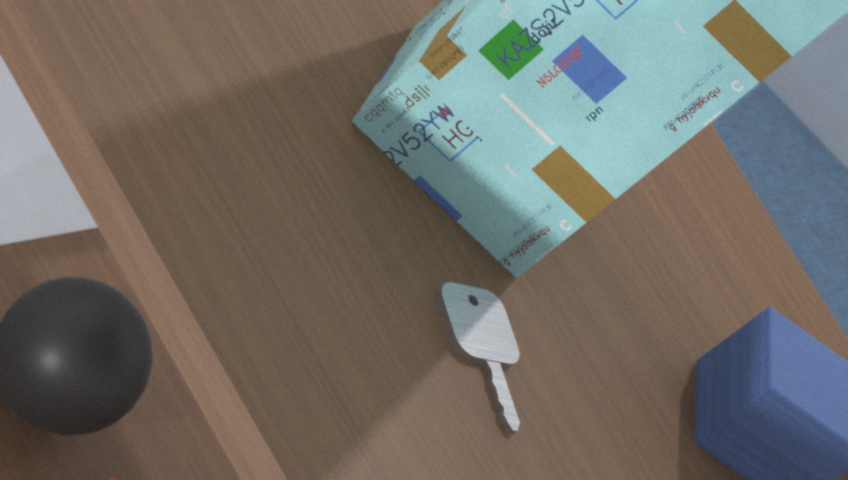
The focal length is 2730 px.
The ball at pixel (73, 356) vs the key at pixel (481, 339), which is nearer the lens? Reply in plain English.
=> Between the ball at pixel (73, 356) and the key at pixel (481, 339), the one closer to the camera is the key.
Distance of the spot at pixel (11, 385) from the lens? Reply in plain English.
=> The distance between the lens and the spot at pixel (11, 385) is 98.1 cm.
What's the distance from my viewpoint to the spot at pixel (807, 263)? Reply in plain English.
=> The estimated depth of the spot at pixel (807, 263) from the camera is 343.5 cm.
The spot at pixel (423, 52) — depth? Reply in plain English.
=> The camera sees the spot at pixel (423, 52) at a depth of 81.0 cm.
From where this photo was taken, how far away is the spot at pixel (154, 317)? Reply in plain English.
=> The spot at pixel (154, 317) has a depth from the camera of 73.2 cm.
